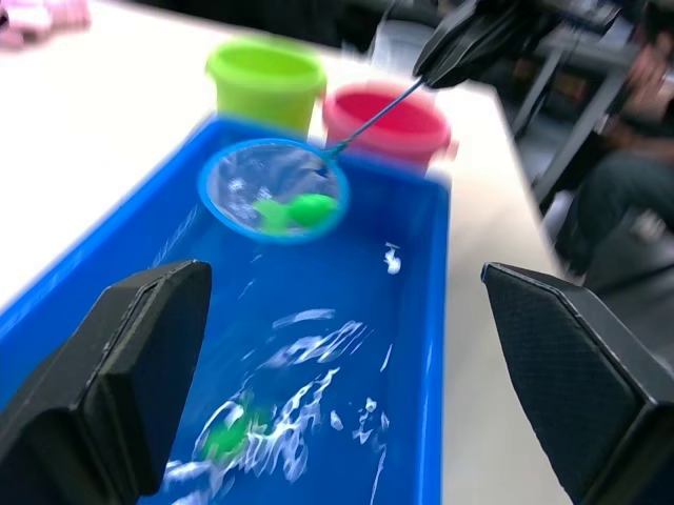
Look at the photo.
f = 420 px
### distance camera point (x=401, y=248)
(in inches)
Around 12.7 in.

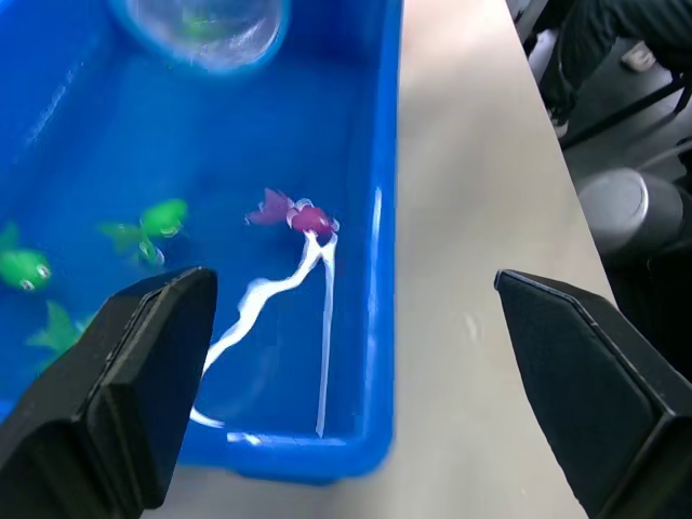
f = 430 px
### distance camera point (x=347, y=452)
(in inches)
Around 4.5 in.

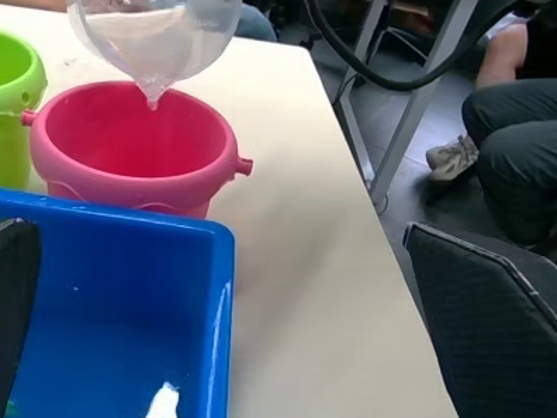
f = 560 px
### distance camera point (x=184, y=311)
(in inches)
Around 10.4 in.

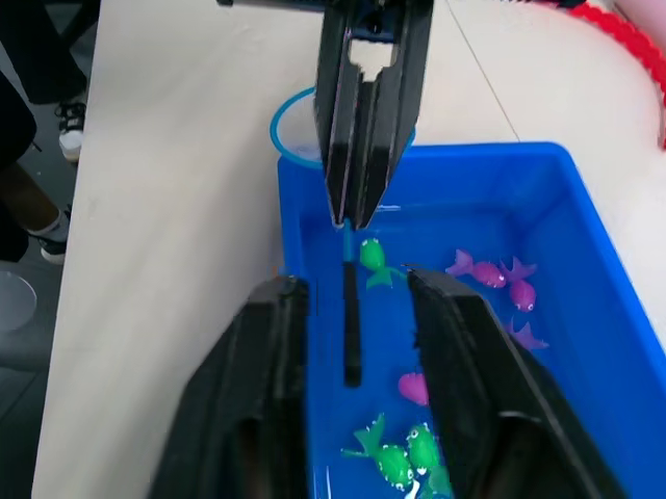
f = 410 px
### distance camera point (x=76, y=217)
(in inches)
Around 11.8 in.

